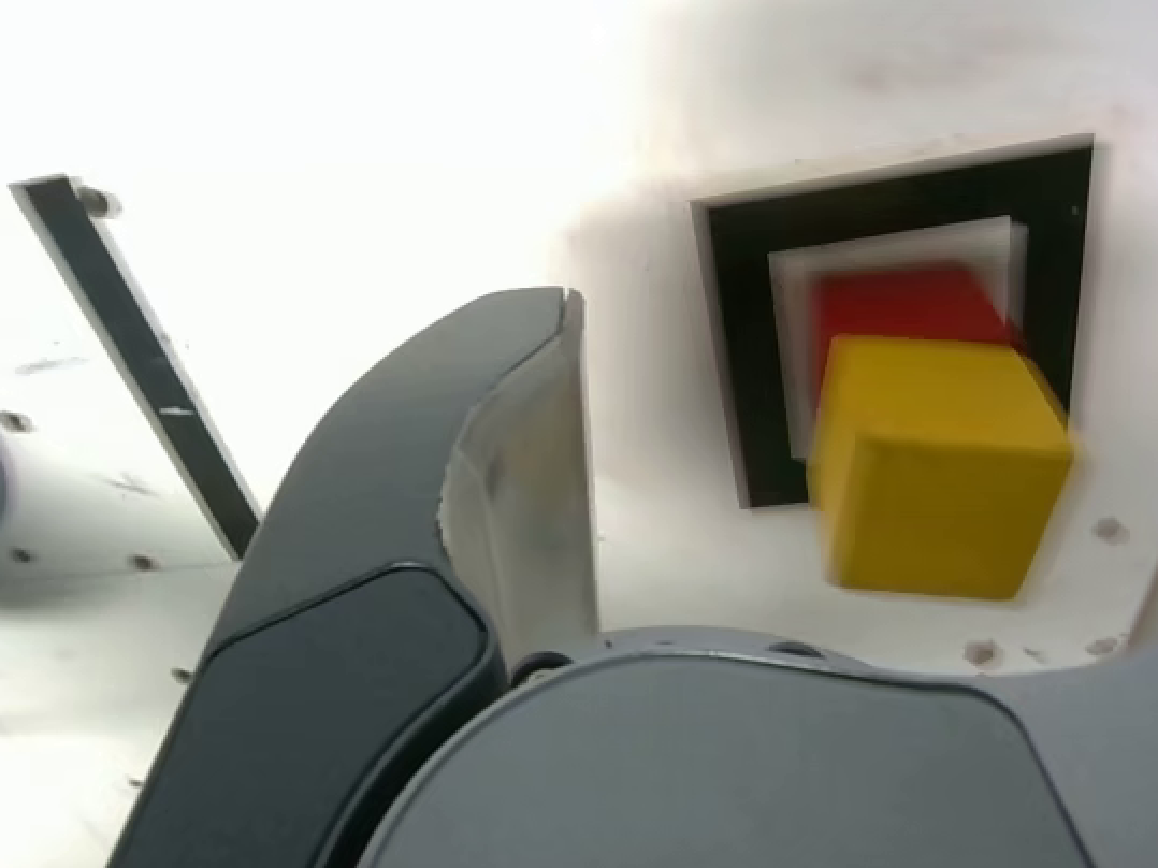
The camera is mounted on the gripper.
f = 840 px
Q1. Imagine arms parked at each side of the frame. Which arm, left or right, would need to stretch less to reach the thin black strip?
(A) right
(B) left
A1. (B) left

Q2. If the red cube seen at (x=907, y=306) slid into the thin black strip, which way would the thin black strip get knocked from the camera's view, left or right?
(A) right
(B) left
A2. (B) left

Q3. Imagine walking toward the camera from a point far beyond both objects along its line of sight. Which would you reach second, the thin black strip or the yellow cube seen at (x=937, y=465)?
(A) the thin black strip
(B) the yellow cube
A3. (B) the yellow cube

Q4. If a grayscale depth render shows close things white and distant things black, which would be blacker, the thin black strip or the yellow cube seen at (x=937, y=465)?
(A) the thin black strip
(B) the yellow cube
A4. (A) the thin black strip

